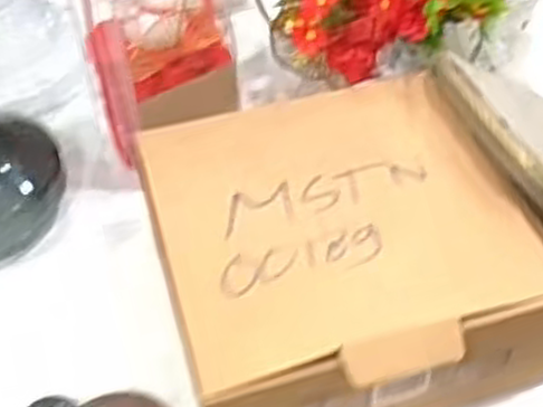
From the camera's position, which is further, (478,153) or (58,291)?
(58,291)

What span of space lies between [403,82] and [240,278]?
0.26 m

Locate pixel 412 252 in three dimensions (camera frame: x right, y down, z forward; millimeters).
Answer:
(97, 34, 577)

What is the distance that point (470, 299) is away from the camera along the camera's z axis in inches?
21.49

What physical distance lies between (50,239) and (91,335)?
98mm

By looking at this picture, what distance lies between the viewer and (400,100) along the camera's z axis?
0.70 meters

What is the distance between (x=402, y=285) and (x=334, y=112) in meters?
0.19

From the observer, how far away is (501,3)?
31.16 inches

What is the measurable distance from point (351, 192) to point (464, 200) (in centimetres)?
8.4

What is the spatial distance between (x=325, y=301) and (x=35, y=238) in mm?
330

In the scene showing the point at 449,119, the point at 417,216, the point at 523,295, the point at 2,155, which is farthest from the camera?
the point at 2,155

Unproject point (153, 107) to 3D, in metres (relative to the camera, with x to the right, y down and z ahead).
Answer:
(-0.102, -0.084, 0.761)

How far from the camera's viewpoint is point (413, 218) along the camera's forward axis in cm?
60.0

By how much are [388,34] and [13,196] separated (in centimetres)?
36.4

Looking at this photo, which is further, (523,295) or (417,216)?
(417,216)

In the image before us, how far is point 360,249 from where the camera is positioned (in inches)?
22.80

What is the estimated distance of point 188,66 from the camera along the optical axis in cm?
77.2

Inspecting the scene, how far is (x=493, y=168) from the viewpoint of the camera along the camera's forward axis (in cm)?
63.7

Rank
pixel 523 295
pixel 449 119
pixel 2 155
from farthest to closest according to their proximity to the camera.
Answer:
pixel 2 155
pixel 449 119
pixel 523 295

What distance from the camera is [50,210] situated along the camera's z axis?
0.79 m

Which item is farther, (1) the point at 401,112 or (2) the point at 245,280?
(1) the point at 401,112

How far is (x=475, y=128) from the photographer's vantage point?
2.214ft

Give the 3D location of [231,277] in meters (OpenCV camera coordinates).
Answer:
(-0.025, 0.049, 0.574)
